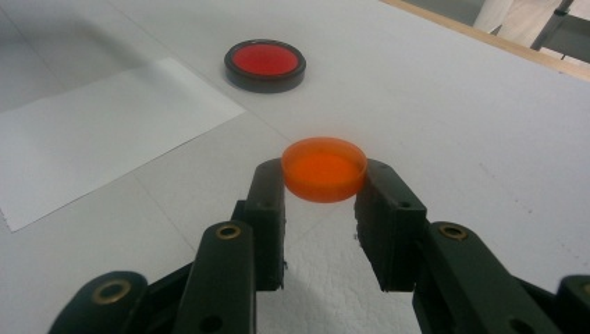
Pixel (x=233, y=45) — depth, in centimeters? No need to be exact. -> 29
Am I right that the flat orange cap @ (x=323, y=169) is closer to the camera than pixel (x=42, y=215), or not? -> yes
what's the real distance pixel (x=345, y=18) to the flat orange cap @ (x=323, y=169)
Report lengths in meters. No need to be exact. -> 0.33
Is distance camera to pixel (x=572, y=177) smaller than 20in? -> yes
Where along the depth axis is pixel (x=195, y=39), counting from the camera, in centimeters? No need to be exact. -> 30
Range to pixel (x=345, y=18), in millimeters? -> 364
